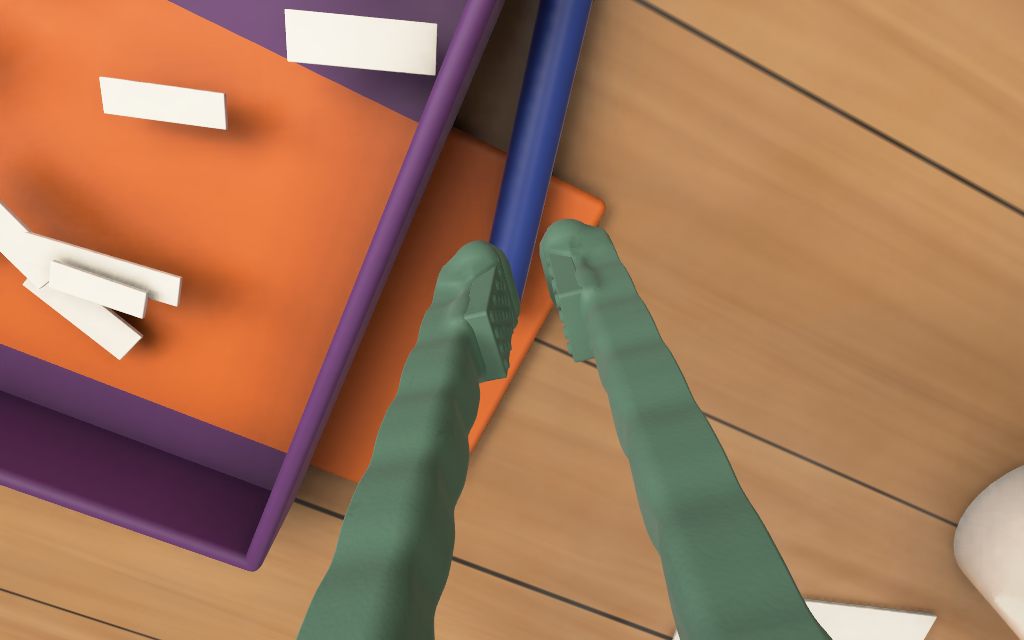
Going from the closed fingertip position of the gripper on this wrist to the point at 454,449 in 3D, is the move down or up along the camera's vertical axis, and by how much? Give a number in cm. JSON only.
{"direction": "down", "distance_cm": 3.5}

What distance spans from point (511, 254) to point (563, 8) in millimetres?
87

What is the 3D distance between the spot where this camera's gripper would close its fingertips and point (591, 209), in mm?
90

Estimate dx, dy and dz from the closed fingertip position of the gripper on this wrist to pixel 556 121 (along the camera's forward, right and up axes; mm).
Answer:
(52, 11, 59)

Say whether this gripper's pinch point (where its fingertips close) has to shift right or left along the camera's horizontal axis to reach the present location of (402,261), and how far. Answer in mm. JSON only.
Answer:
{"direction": "left", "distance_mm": 51}

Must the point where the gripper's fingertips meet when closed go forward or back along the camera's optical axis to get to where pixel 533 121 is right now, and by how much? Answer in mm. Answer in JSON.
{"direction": "forward", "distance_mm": 50}

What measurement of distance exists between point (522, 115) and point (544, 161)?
0.02m

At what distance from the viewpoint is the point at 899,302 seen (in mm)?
275

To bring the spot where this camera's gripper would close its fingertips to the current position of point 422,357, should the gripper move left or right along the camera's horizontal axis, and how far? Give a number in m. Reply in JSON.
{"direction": "left", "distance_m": 0.023}

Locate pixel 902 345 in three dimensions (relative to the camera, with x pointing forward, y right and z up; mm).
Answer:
(283, 177, -12)

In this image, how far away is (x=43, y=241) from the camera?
0.767ft

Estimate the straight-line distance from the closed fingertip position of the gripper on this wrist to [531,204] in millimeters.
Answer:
68

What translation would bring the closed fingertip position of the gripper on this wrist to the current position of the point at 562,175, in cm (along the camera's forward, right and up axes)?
(8.2, 1.6, 4.7)

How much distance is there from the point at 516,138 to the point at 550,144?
0.041 ft

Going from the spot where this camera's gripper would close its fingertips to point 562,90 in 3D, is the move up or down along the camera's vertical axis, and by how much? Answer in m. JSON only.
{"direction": "up", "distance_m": 0.069}

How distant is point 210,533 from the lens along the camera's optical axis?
280mm

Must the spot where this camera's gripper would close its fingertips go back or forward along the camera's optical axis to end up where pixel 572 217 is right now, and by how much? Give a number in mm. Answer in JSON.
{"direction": "forward", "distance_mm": 81}

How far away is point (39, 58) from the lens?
23.4cm

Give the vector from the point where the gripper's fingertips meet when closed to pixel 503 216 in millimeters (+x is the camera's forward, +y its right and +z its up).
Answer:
(63, -8, 27)

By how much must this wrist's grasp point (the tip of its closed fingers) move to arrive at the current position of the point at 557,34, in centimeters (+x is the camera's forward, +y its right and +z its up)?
(4.0, 1.1, 8.5)
